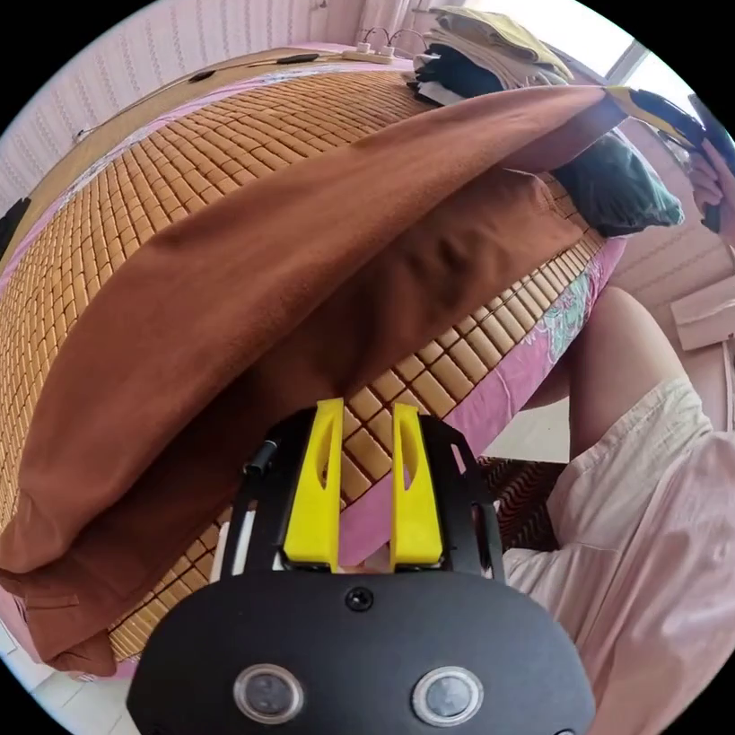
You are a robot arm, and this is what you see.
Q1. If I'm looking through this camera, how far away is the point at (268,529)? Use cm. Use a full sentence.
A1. The camera is separated from the point at (268,529) by 5.9 centimeters.

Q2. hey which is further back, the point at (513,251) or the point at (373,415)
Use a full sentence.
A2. Of the point at (513,251) and the point at (373,415), the one sitting further away is the point at (513,251).

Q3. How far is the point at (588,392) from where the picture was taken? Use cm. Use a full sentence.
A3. The camera is separated from the point at (588,392) by 30.6 centimeters.

